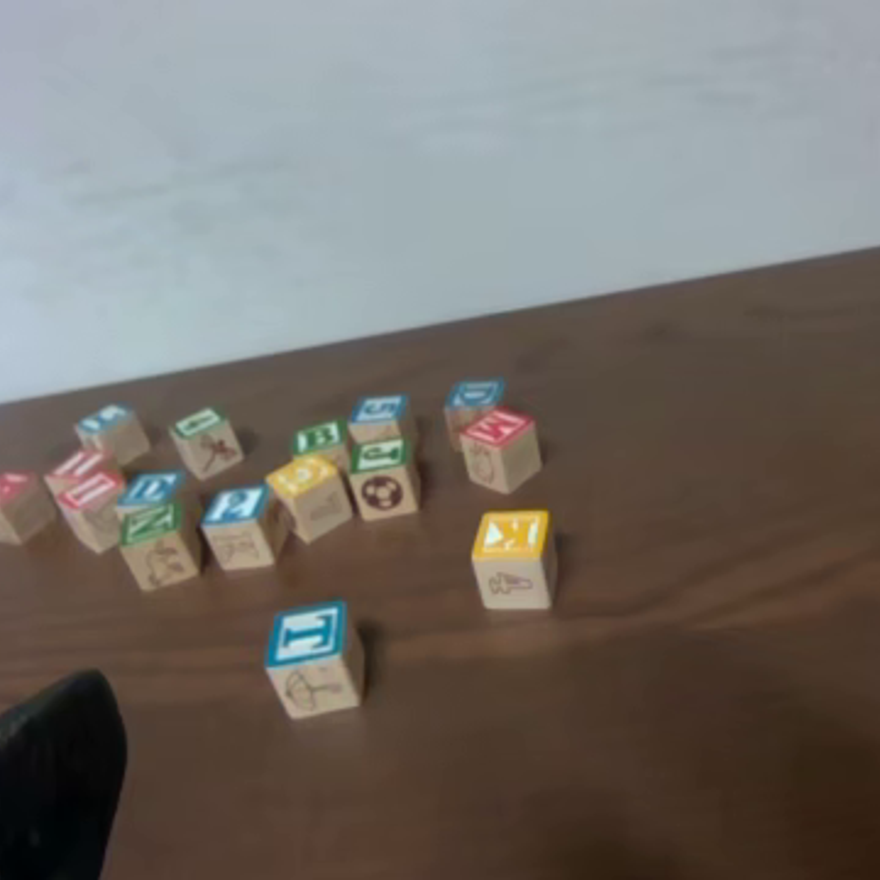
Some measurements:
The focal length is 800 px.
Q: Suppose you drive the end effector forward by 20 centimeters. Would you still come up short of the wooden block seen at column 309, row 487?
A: Yes
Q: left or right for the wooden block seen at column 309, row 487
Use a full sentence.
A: With the gripper as reference, the wooden block seen at column 309, row 487 sits to the left.
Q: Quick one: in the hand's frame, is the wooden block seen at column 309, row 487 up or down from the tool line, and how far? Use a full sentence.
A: In the end effector's frame, the vertical correction needed to align with the wooden block seen at column 309, row 487 is 11.9 centimeters down.
